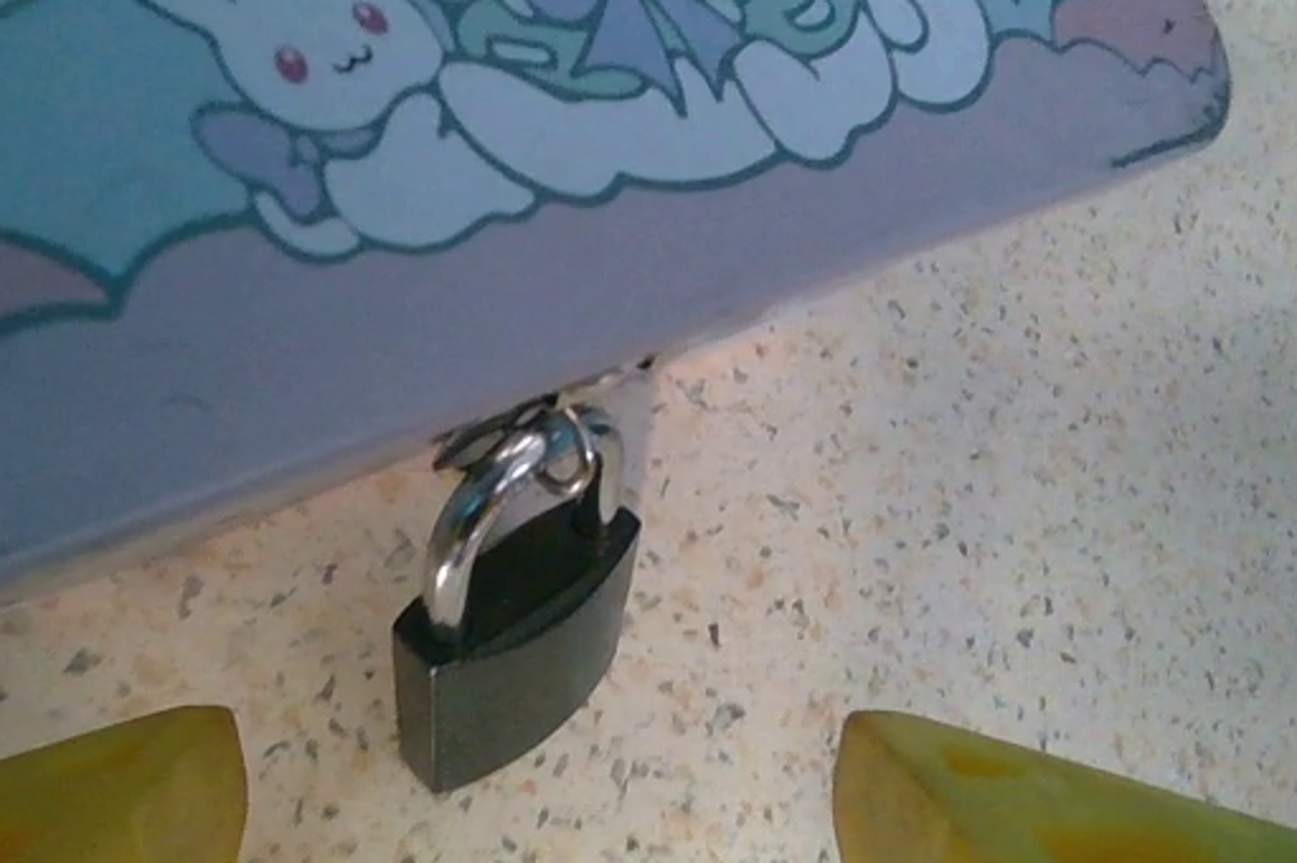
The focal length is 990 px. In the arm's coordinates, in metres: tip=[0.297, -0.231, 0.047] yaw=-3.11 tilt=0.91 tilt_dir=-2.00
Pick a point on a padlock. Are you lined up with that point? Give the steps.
Padlock: pixel (511, 633)
Going straight down, the gripper lands at: (439, 756)
Gap right in the image ~ 0.002 m
Gap up in the image ~ 0.013 m
Image right, in the arm's axes = (cos(yaw), sin(yaw)) = (cos(-3.11), sin(-3.11)) = (-1.000, -0.032)
Image up, in the arm's axes = (-sin(yaw), cos(yaw)) = (0.032, -1.000)
Move = gap right * image right + gap up * image up = 0.002 * (-1.000, -0.032) + 0.013 * (0.032, -1.000) = (-0.002, -0.013) m
Target = tip + move = (0.297, -0.231) + (-0.002, -0.013) = (0.295, -0.244) m
Distance to move = sqrt((-0.002)**2 + (-0.013)**2) = 0.013 m
Lined up (within 0.02 m)? 0.013 < 0.02, so yes
